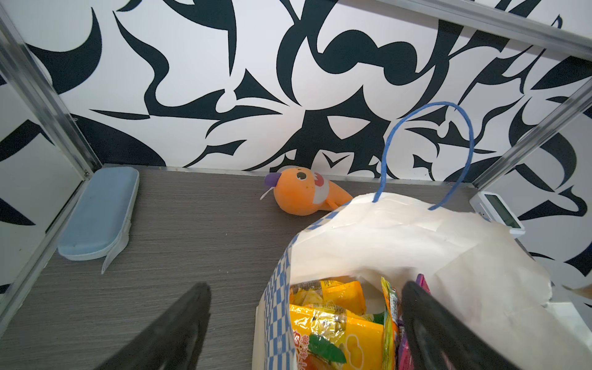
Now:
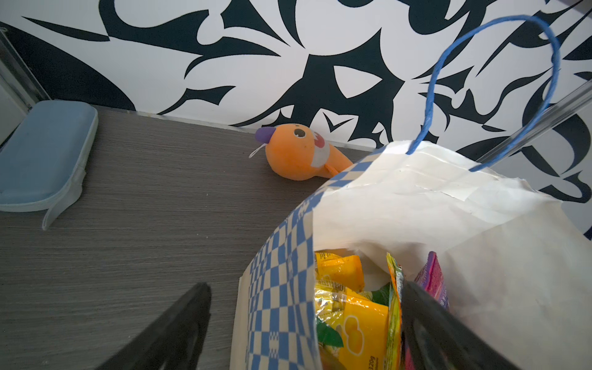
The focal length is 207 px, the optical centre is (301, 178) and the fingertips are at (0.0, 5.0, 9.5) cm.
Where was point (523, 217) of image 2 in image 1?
[486, 241]
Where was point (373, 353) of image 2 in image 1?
[371, 367]
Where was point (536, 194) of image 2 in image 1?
[492, 222]
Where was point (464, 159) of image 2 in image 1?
[421, 202]
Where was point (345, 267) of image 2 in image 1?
[347, 293]
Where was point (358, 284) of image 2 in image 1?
[360, 307]
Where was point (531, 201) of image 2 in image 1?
[489, 228]
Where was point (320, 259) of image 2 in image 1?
[325, 286]
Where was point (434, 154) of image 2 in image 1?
[397, 200]
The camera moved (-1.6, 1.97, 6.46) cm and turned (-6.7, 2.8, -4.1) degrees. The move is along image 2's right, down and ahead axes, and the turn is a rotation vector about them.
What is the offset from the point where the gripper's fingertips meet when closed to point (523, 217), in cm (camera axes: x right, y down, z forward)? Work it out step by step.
Same point in image 1: (486, 241)
Lens distortion: small
With the camera's turn undone = (486, 241) rotated by (6.7, -2.8, 4.1) degrees = (460, 225)
Shift in x = 460 - 523 = -63 px
Pixels from centre = 460 - 301 = 159 px
Depth = (focal length * move right - pixels from centre * move ahead) / shift = (207 * (-1.6) - 159 * 6.46) / (-63) = (-331.2 - 1027.14) / (-63) = -1358.34 / (-63) = 21.6 cm
Right of the camera: about 23.3 cm
Down from the camera: about 3.8 cm
Offset = (right, down, depth) - fingertips = (23.3, 3.8, 21.6) - (0.0, 5.0, 9.5) = (23.3, -1.2, 12.1) cm
Would closing now pinch that exact spot? no
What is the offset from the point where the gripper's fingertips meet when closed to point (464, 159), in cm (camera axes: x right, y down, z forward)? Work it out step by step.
Same point in image 1: (421, 202)
Lens distortion: small
With the camera's turn undone = (421, 202) rotated by (6.7, -2.8, 4.1) degrees = (406, 185)
Shift in x = 406 - 464 = -58 px
Pixels from centre = 406 - 301 = 105 px
Depth = (focal length * move right - pixels from centre * move ahead) / shift = (207 * (-1.6) - 105 * 6.46) / (-58) = (-331.2 - 678.3) / (-58) = -1009.5 / (-58) = 17.4 cm
Right of the camera = (x - centre x) * depth / focal length = (464 - 301) * 17.4 / 207 = 13.7 cm
Down from the camera = (y - centre y) * depth / focal length = (159 - 178) * 17.4 / 207 = -1.6 cm
Offset = (right, down, depth) - fingertips = (13.7, -1.6, 17.4) - (0.0, 5.0, 9.5) = (13.7, -6.6, 7.9) cm
Would closing now pinch that exact spot? no
